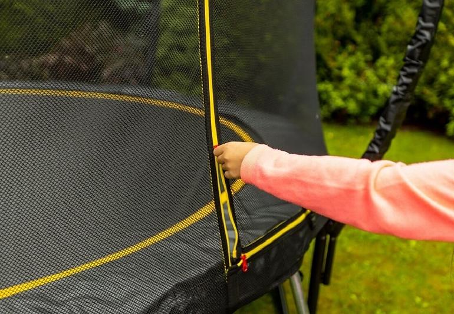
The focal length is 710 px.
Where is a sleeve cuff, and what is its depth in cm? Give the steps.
Position in the image: (252, 163)
Edges: (243, 181), (262, 144)
Span in pixels = sqrt((262 - 243)**2 + (181 - 144)**2) = 42 px
Physical span ~ 7.5 cm
Distance from the camera = focal length * physical span / span in pixels = 710 * 7.5 / 42 = 126.8 cm
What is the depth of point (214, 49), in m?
1.433
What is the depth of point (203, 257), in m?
1.485
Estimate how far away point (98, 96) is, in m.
1.385
